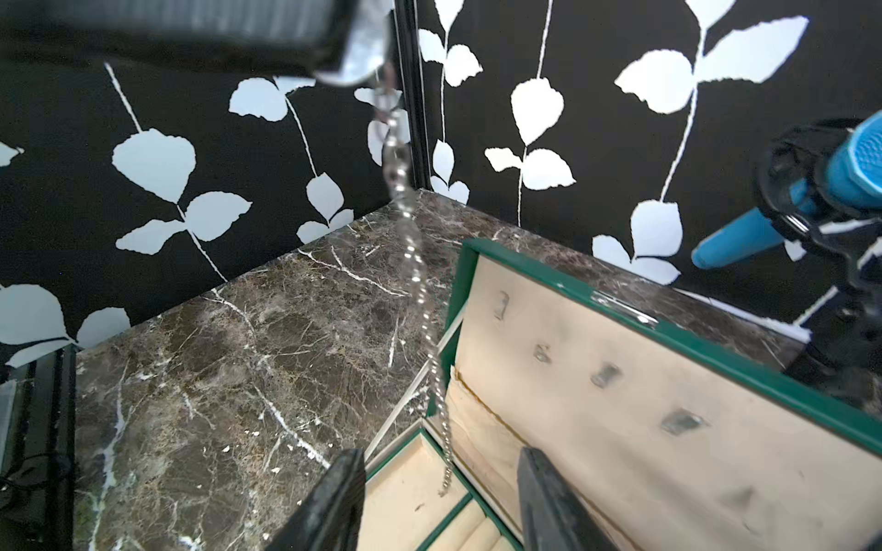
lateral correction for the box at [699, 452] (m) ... right 0.133
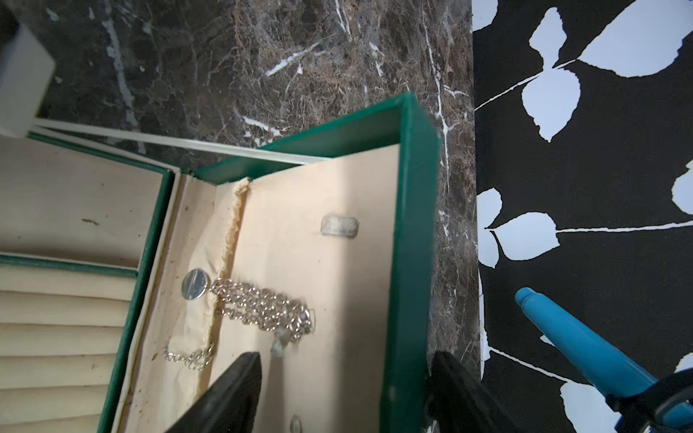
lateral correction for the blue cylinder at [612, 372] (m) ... right 0.195
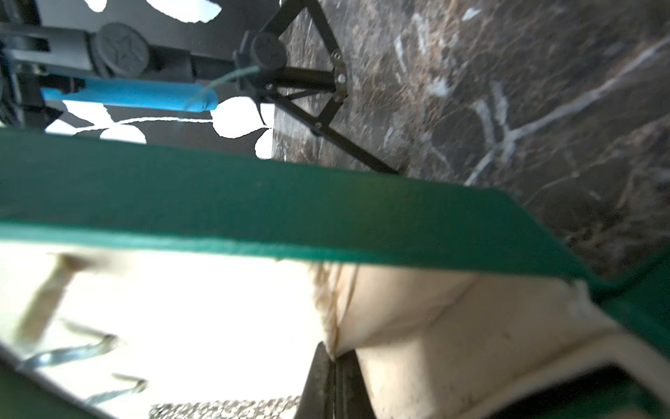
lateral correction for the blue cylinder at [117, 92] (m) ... left 0.189
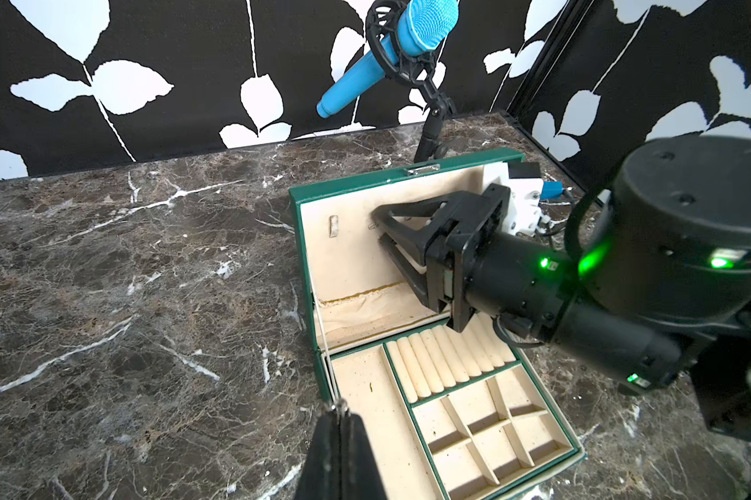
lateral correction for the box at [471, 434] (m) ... right 0.133
